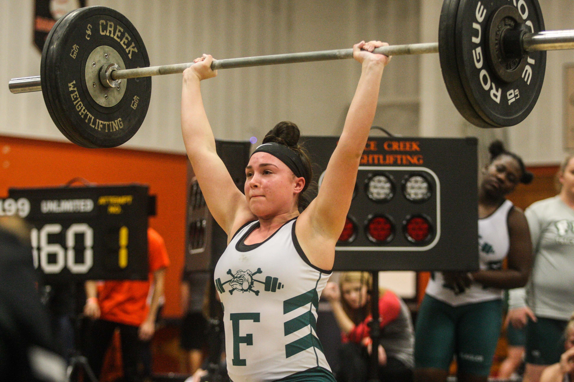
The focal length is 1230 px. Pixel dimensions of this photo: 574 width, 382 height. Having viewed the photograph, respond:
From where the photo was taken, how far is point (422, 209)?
5.59m

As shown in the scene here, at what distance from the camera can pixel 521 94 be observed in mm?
3930

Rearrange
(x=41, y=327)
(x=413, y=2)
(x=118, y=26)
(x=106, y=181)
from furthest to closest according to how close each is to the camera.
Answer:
(x=413, y=2), (x=106, y=181), (x=118, y=26), (x=41, y=327)

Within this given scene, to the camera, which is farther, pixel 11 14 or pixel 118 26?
pixel 11 14

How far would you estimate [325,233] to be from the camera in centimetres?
362

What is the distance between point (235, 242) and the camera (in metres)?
3.75

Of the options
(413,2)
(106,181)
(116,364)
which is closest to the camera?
(116,364)

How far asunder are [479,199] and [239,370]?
304 cm

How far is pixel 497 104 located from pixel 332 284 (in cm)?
303

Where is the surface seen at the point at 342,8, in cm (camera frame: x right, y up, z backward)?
(77, 254, -1708)

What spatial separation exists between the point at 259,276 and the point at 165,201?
11.5m

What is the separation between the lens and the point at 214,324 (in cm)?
569

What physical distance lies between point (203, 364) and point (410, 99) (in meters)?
11.0

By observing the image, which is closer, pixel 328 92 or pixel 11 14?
pixel 11 14

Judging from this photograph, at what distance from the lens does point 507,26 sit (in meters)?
3.81

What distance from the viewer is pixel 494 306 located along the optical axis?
19.3 ft

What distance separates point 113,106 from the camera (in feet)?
15.7

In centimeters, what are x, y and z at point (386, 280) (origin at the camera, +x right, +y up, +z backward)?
(110, -99, -1355)

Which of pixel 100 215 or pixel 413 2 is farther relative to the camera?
pixel 413 2

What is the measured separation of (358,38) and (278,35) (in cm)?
113

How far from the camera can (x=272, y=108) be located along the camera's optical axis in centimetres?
1683

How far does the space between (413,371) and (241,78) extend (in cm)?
1056

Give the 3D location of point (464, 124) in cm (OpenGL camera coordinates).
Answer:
(199, 75, -1382)
